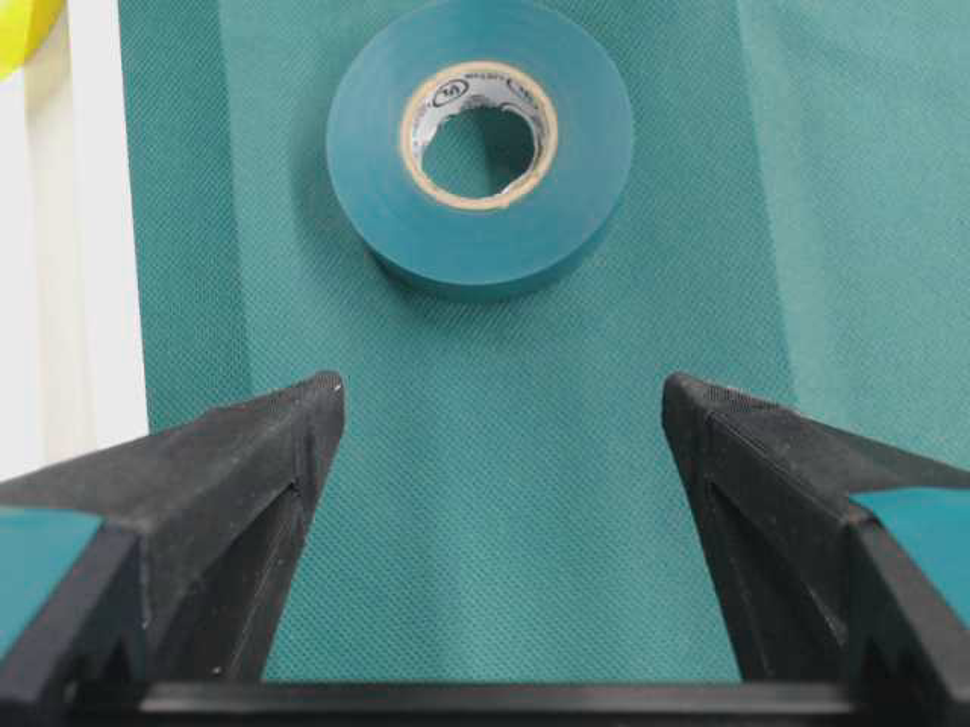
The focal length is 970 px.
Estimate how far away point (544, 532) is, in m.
0.224
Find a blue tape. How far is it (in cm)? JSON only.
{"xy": [449, 250], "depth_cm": 22.1}
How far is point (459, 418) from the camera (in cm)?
23.1
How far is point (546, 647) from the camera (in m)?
0.219
